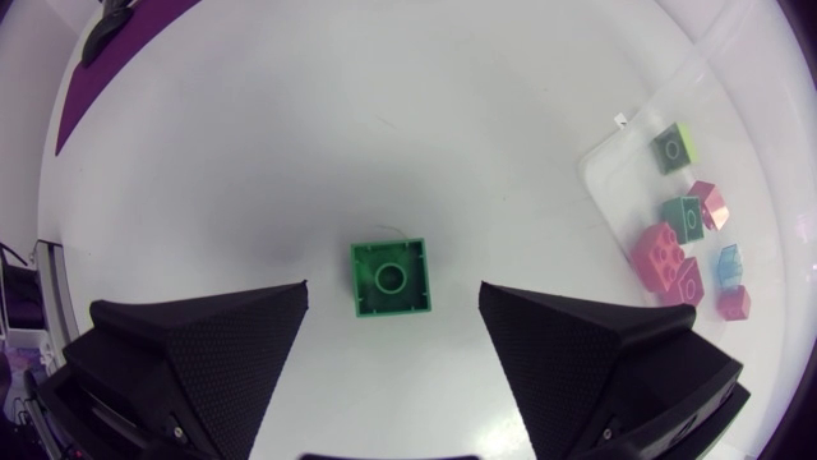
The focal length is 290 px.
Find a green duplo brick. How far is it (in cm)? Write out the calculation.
Location: (389, 270)
Endpoints: (354, 281), (427, 274)
Span in the image = √((427 - 354)² + (281 - 274)²) = 73 px
Actual span ≈ 3.2 cm
Depth = focal length × actual span / span in the image = 290 × 3.2 / 73 = 12.7 cm
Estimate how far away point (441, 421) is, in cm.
12.3
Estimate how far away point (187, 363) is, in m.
0.040
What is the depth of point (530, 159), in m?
0.155
